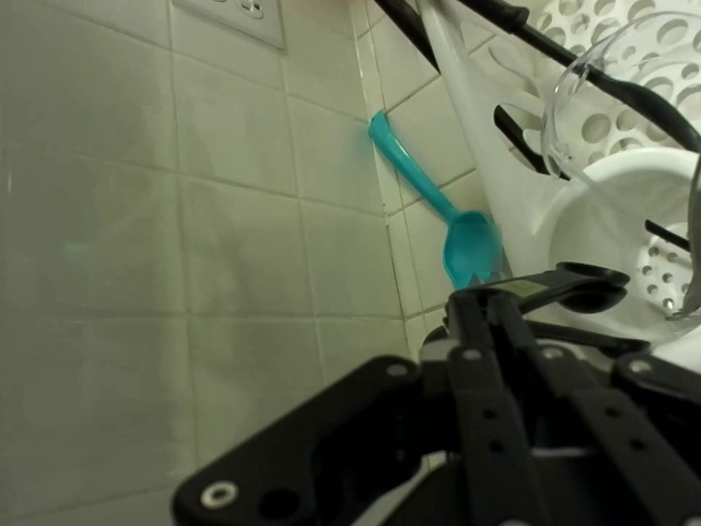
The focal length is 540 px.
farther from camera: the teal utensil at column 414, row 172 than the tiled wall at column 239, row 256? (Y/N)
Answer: Y
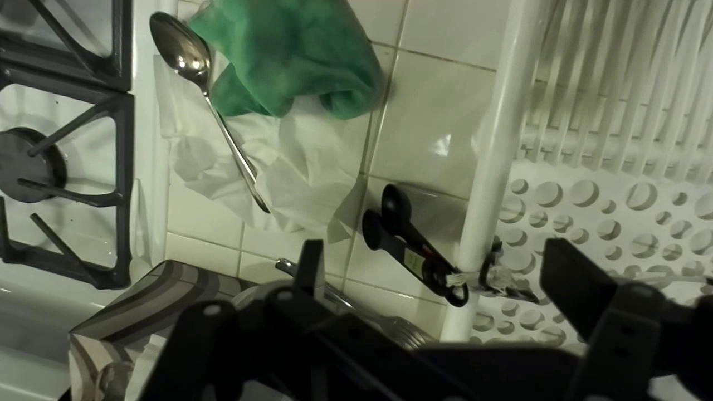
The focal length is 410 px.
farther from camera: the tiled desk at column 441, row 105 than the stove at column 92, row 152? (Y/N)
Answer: N
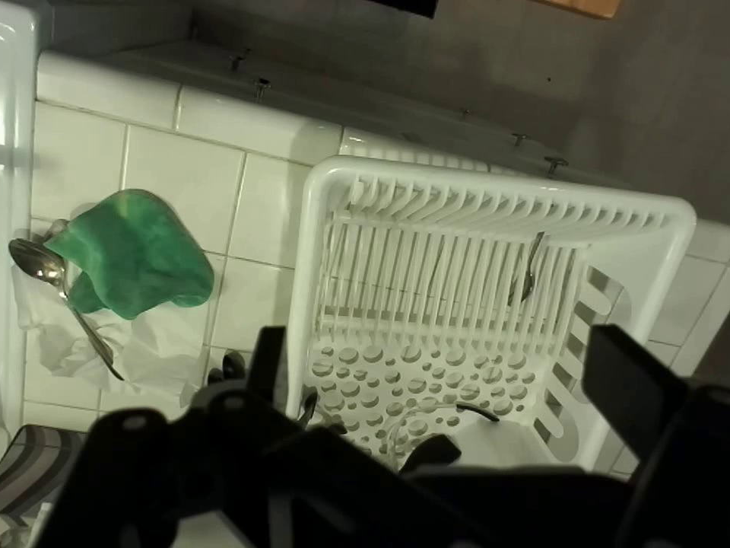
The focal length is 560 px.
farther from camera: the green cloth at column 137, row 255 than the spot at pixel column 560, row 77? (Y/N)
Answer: N
